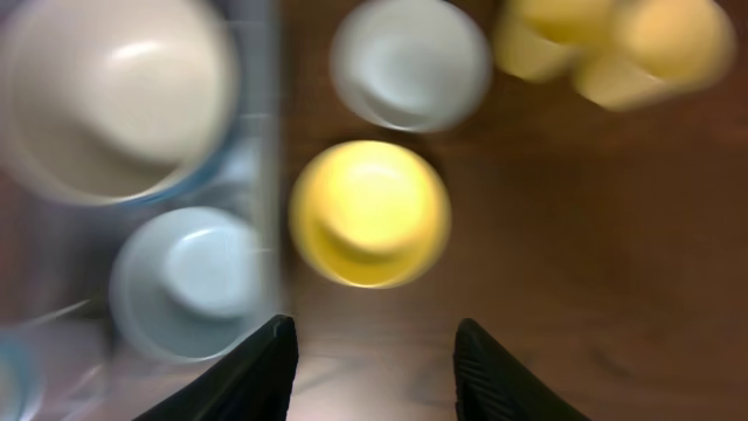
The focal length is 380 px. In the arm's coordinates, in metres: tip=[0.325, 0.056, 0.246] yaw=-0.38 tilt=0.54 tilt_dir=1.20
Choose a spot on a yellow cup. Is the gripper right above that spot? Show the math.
Yellow cup: at (369, 202)
Going straight down, the gripper lands at: (373, 278)
Gap right in the image ~ -0.004 m
Gap up in the image ~ 0.069 m
Image right, in the arm's axes = (cos(yaw), sin(yaw)) = (cos(-0.38), sin(-0.38)) = (0.929, -0.371)
Image up, in the arm's axes = (-sin(yaw), cos(yaw)) = (0.371, 0.929)
Move = gap right * image right + gap up * image up = -0.004 * (0.929, -0.371) + 0.069 * (0.371, 0.929) = (0.022, 0.066) m
New position = tip + move = (0.325, 0.056) + (0.022, 0.066) = (0.347, 0.122) m
Length of the move = sqrt(0.022**2 + 0.066**2) = 0.070 m
Lined up (within 0.02 m)? 0.070 >= 0.02, so no
